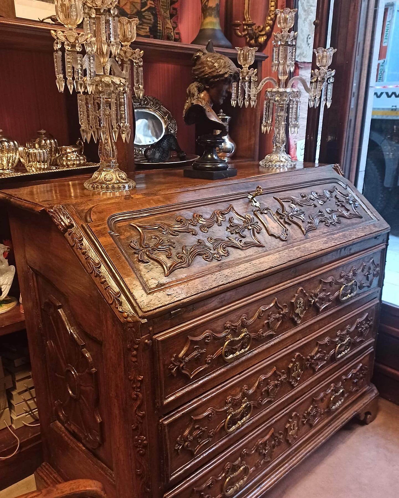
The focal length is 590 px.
For my lab report, what is the width of the crystal candelabra near x=282, y=87? I need it in m.
Maybe 0.36 meters.
How long is the bronze bust sculpture near x=204, y=101 in actual size? I need it in m.
Somewhere around 0.43 meters.
Which has the lower depth value, the bronze bust sculpture near x=204, y=101 or the bureau bracket foot near x=368, y=412?
The bronze bust sculpture, I think.
